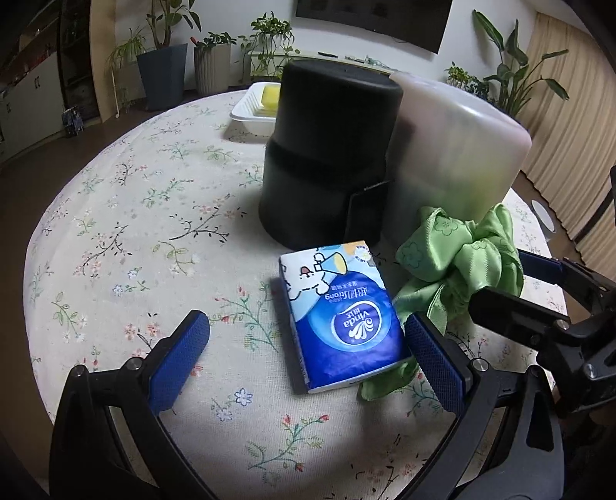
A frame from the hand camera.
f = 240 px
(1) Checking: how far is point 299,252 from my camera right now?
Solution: 5.1 inches from the camera.
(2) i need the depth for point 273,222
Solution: Roughly 6.3 inches.
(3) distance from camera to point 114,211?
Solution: Looks like 6.3 inches.
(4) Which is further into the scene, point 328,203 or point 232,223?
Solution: My answer is point 232,223.
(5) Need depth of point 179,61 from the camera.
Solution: About 47.1 inches.
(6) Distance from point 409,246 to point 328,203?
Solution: They're about 2.0 inches apart.
